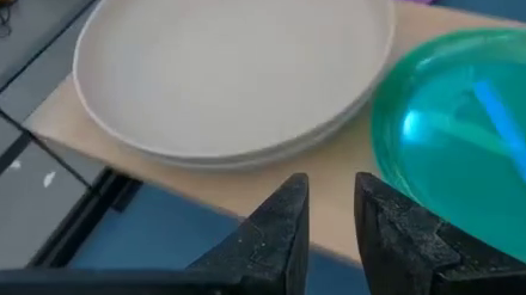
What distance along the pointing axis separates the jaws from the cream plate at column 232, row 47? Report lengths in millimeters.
177 millimeters

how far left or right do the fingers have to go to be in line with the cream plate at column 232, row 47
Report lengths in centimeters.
left 5.7 centimeters

